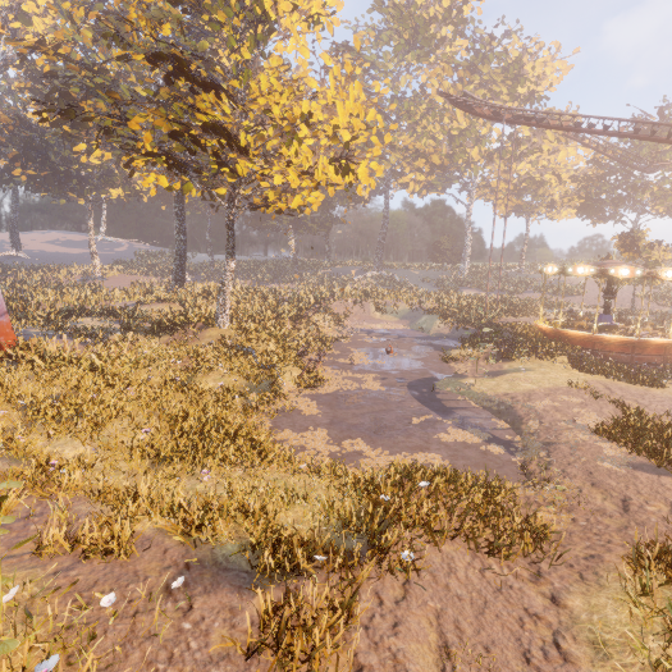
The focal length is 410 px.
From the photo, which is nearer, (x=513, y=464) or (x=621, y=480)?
(x=621, y=480)

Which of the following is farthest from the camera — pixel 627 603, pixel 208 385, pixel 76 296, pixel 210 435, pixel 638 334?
pixel 76 296

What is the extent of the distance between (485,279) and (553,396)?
44809mm

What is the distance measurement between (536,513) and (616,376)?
530 inches

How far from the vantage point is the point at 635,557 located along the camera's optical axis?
6.09 meters

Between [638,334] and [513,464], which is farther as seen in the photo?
[638,334]

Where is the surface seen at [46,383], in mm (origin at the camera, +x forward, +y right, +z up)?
(13077, -9376, -1518)

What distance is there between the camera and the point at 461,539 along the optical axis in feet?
22.7

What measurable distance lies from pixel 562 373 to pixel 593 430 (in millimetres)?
7515

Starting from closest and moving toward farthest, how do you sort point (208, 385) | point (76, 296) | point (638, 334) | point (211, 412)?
1. point (211, 412)
2. point (208, 385)
3. point (638, 334)
4. point (76, 296)

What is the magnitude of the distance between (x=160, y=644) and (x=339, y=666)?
78.2 inches

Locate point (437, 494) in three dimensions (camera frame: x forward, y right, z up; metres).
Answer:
(7.43, 1.77, -2.79)

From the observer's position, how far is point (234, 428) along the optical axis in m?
10.9

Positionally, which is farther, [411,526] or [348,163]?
[348,163]

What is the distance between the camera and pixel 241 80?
13.0m

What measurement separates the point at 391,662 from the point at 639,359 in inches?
953

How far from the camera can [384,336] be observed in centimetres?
2987

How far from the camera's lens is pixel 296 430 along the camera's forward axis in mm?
12105

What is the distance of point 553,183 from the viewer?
6116 cm

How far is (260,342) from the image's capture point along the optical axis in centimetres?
1902

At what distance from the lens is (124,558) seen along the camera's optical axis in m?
5.80

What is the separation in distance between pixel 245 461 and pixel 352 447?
9.93 ft

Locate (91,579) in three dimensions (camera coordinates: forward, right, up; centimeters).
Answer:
(550, -325, -322)
